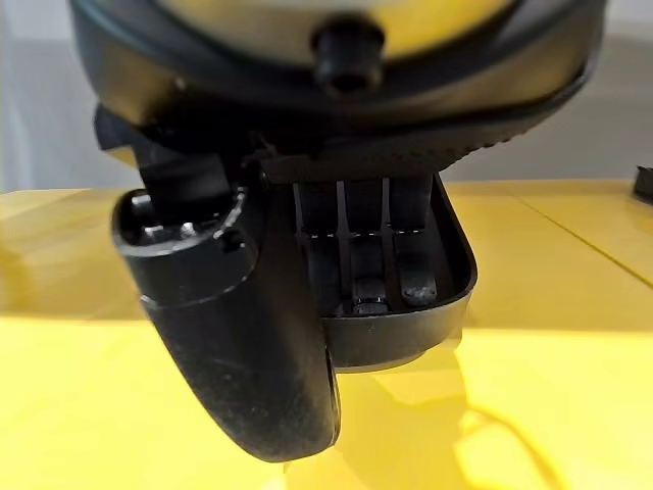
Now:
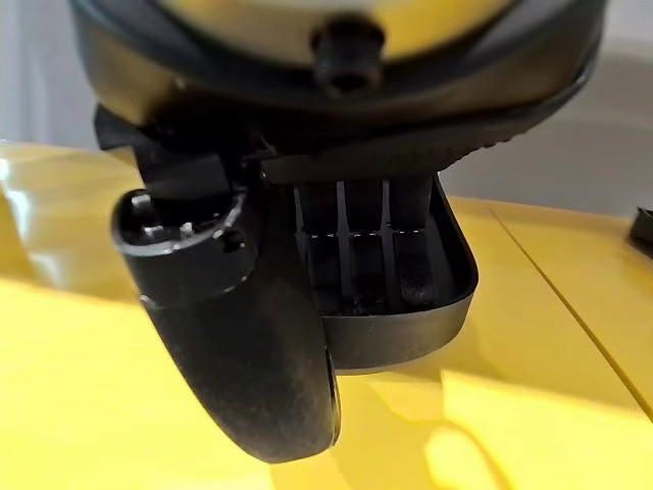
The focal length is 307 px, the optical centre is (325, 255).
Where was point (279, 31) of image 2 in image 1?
on the gripper
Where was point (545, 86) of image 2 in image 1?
on the gripper
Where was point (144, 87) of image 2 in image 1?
on the gripper
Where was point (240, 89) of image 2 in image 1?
on the gripper
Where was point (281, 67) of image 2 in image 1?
on the gripper
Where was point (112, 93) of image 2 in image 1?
on the gripper
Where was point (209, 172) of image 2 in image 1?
on the gripper
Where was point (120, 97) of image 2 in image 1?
on the gripper
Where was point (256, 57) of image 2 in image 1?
on the gripper
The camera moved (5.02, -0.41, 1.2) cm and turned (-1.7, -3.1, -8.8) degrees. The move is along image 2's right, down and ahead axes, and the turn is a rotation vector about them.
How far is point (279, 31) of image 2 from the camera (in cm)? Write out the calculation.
Match in image 1: it moves with the camera, so can't triangulate
Depth by eye ~ 4.3 cm
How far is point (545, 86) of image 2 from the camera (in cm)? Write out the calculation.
Match in image 1: it moves with the camera, so can't triangulate
Depth by eye ~ 4.9 cm
